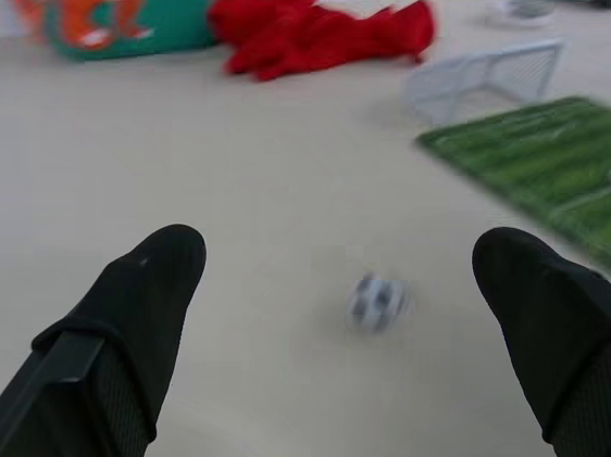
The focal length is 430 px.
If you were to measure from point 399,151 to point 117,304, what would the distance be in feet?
0.843

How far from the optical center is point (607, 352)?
64 mm

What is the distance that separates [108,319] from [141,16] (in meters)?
0.490

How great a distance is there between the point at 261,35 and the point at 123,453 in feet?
1.525

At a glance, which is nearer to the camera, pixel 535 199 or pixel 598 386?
pixel 598 386

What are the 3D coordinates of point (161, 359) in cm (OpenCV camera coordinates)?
(-2.6, 2.4, 7.7)

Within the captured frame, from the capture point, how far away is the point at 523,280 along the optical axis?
83 millimetres

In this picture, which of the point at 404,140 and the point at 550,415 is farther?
the point at 404,140

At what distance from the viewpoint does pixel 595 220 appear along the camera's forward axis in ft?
0.750

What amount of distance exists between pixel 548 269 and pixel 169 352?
7.2 centimetres

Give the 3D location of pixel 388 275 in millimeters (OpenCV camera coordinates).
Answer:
(37, 21, 190)

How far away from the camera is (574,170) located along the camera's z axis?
27.1cm

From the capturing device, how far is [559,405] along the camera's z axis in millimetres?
70

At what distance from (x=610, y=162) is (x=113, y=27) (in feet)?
1.578

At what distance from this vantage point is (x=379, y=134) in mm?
319

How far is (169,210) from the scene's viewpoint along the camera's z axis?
0.793 feet

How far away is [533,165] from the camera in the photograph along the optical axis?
0.278m

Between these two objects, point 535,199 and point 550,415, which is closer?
point 550,415

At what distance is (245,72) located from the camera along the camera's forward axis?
43.2 cm

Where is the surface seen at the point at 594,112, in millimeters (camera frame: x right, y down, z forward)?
(237, -96, 345)

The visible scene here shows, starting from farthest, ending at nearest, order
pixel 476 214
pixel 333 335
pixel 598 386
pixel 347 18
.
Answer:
1. pixel 347 18
2. pixel 476 214
3. pixel 333 335
4. pixel 598 386

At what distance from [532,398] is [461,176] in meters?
0.209

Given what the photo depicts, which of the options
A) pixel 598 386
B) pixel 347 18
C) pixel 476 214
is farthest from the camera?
pixel 347 18
